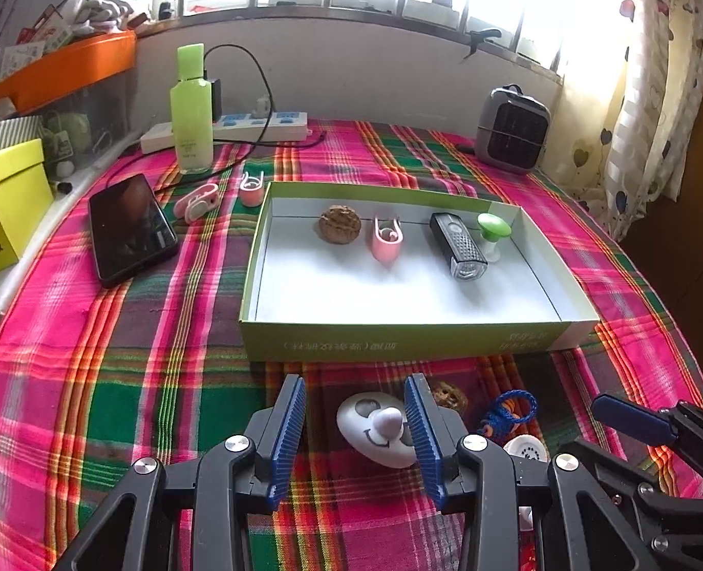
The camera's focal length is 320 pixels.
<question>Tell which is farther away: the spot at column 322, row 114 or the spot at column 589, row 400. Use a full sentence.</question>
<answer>Of the spot at column 322, row 114 and the spot at column 589, row 400, the more distant from the viewpoint is the spot at column 322, row 114.</answer>
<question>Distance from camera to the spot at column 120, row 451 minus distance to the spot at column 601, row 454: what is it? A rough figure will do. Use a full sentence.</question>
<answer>Seen from the camera, the spot at column 120, row 451 lies further off than the spot at column 601, row 454 by about 32 mm.</answer>
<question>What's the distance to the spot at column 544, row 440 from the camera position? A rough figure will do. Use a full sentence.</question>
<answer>Looking through the camera, the spot at column 544, row 440 is about 149 mm away.</answer>
